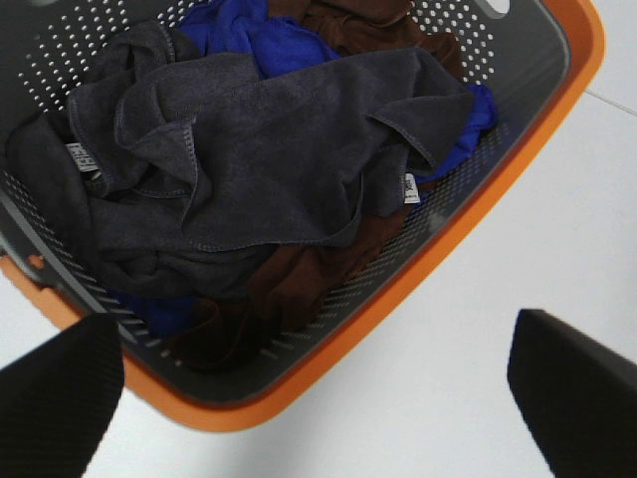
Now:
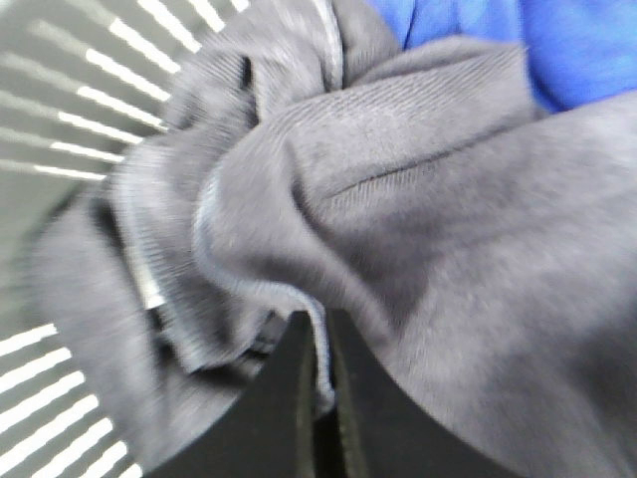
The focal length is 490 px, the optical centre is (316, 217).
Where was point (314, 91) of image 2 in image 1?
[163, 63]
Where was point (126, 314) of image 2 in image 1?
[68, 167]
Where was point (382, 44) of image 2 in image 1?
[192, 52]
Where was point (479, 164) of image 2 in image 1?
[238, 96]
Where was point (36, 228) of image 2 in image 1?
[16, 128]
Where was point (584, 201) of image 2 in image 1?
[285, 114]
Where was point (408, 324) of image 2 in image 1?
[217, 176]
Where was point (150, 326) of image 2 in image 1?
[81, 177]
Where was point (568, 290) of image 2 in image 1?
[287, 157]
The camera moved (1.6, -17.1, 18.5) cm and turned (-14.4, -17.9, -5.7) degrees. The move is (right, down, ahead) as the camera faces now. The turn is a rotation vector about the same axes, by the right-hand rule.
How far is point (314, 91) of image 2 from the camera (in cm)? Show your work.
In image 1: (163, 63)
Lens distortion: small
With the camera's turn undone = (163, 63) rotated by (14.4, 17.9, 5.7) degrees = (336, -85)
Shift in y = -85 - 91 = -176 px
Pixels from centre = -85 - 217 = -302 px
Depth = (focal length · move down - pixels from centre · move ahead) / shift = (490 · (-17.1) - (-302) · 18.5) / (-176) = (-8379 - (-5587)) / (-176) = -2792 / (-176) = 15.9 cm
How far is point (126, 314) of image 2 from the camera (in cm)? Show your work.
In image 1: (68, 167)
Lens distortion: small
With the camera's turn undone = (68, 167) rotated by (14.4, 17.9, 5.7) degrees = (242, 31)
Shift in y = 31 - 314 = -283 px
Pixels from centre = 31 - 217 = -186 px
Depth = (focal length · move down - pixels from centre · move ahead) / shift = (490 · (-17.1) - (-186) · 18.5) / (-283) = (-8379 - (-3441)) / (-283) = -4938 / (-283) = 17.4 cm
